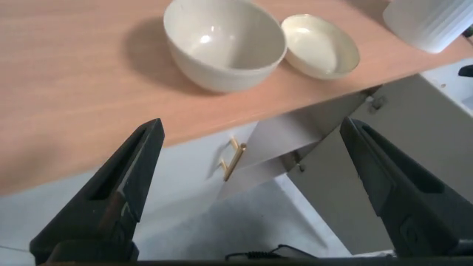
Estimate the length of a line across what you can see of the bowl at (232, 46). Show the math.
Physical size ~ 13.5 cm
Edge pixels: (169, 46), (285, 46)
Size in the image = 285 - 169 = 116 px
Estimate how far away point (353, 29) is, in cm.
50.6
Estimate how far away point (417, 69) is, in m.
0.481
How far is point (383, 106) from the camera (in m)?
0.592
